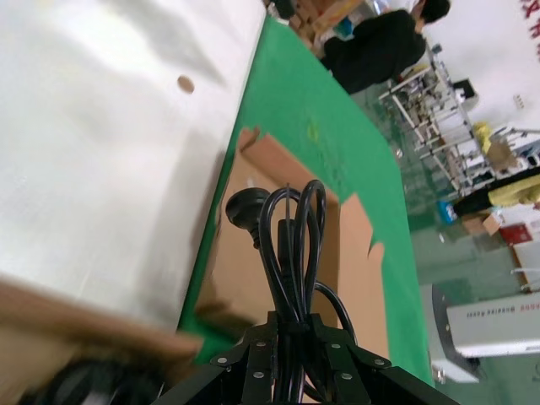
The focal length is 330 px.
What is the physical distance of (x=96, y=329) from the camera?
232mm

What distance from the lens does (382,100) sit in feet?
14.78

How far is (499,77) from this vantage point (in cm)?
488.0

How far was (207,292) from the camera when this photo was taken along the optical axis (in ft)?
1.01

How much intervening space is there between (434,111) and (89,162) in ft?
17.75

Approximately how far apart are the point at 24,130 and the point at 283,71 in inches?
20.24

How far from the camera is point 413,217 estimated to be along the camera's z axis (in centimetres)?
359.5

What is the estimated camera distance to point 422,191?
4160 millimetres

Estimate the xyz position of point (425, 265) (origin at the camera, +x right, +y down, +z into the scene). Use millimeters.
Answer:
(1557, 616, 3329)

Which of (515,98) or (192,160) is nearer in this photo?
(192,160)

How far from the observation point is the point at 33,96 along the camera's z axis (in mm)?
300

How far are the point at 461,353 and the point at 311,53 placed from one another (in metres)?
2.26

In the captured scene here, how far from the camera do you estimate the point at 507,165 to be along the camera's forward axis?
15.018ft

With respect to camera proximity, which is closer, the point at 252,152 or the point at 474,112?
the point at 252,152

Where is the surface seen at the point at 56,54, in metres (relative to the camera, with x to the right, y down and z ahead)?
(-0.219, -0.153, 0.333)

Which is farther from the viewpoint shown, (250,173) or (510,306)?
(510,306)

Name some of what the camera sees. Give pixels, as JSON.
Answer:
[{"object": "bundled black power cable", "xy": [287, 245]}]

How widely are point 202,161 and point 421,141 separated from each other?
5057mm
